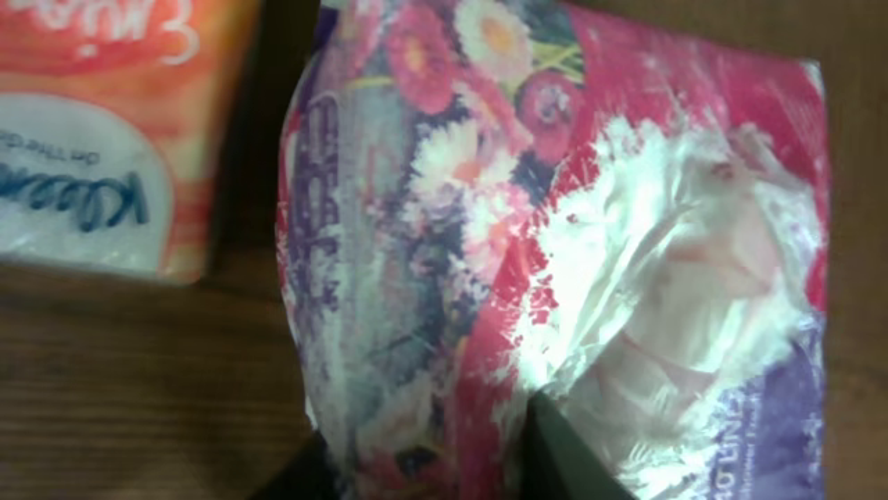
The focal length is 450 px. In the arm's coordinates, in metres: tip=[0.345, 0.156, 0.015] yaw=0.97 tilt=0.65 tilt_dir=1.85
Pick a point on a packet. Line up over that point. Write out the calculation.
Packet: pixel (121, 67)
Spot straight below the gripper: (439, 413)
Error right in the picture ~ -0.058 m
Error up in the picture ~ 0.062 m
Picture right, in the arm's axes = (cos(yaw), sin(yaw)) = (cos(0.97), sin(0.97)) = (0.565, 0.825)
Picture up, in the arm's axes = (-sin(yaw), cos(yaw)) = (-0.825, 0.565)
Move = error right * picture right + error up * picture up = -0.058 * (0.565, 0.825) + 0.062 * (-0.825, 0.565) = (-0.084, -0.013) m
Target = tip + move = (0.345, 0.156) + (-0.084, -0.013) = (0.261, 0.143) m
Length of the move = sqrt((-0.084)**2 + (-0.013)**2) = 0.085 m
Already lined up (within 0.02 m)? 0.085 >= 0.02, so no
